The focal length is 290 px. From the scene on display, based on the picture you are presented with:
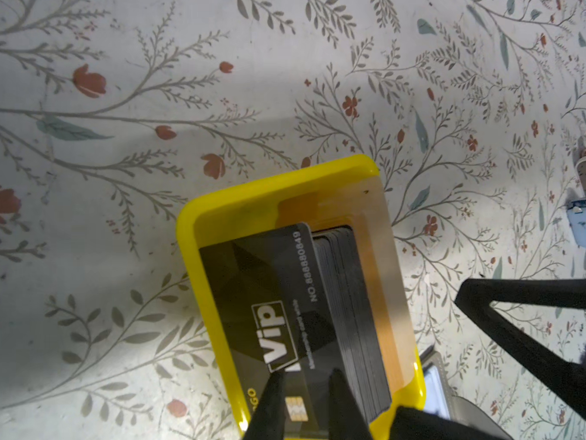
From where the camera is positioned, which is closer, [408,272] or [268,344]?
[268,344]

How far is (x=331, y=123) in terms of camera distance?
0.178 m

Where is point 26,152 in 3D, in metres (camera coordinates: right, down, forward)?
(-0.098, -0.023, 0.111)

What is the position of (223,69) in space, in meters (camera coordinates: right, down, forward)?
(-0.034, -0.070, 0.147)

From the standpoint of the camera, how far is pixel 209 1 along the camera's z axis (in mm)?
145

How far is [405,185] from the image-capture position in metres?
0.209

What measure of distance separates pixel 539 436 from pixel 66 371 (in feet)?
1.406

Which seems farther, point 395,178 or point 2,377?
point 395,178

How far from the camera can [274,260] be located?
11.8cm

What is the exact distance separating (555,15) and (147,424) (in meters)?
0.548

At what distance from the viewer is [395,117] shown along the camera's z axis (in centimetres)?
20.5

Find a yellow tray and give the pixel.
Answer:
[249,191]

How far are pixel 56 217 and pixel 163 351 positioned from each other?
6.6 cm

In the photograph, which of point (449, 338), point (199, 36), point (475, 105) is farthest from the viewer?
point (475, 105)

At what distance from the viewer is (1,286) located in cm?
10.7

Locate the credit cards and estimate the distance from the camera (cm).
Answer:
[348, 304], 12.6 cm

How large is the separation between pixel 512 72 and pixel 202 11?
31.0cm

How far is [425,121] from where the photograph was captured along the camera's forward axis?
8.67 inches

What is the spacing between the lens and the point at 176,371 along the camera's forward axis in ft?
0.435
